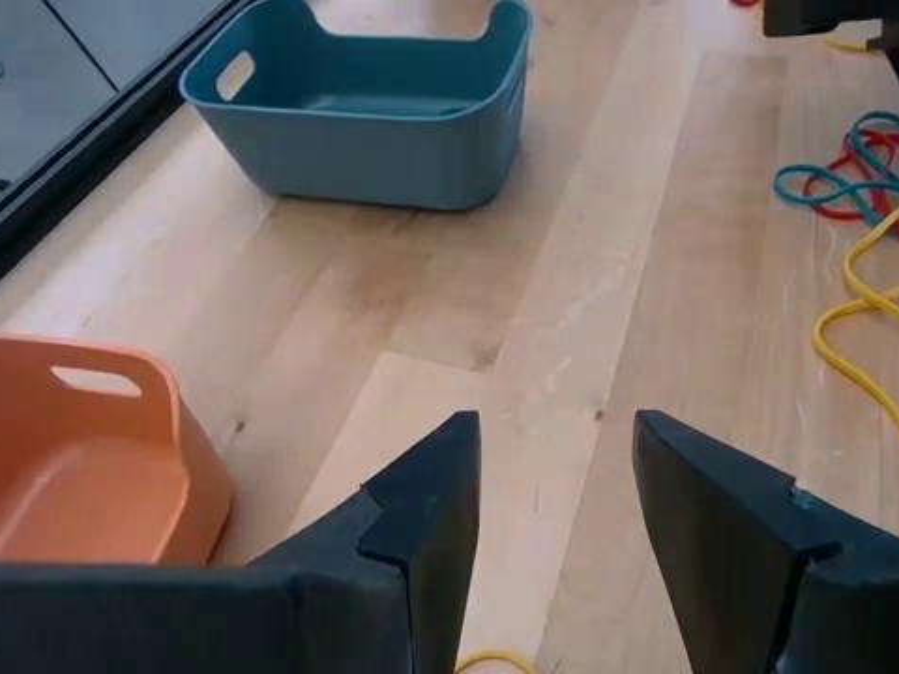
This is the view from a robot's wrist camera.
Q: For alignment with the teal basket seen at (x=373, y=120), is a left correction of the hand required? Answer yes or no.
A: yes
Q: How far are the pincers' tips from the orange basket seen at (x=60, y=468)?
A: I estimate 0.213 m.
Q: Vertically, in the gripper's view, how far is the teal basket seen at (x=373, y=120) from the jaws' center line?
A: Should be 0.057 m up.
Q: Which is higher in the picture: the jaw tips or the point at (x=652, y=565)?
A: The jaw tips are higher in the picture.
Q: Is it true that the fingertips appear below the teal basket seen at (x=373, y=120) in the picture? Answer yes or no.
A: Yes.
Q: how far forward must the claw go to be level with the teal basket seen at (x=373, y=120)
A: Around 0.166 m forward.
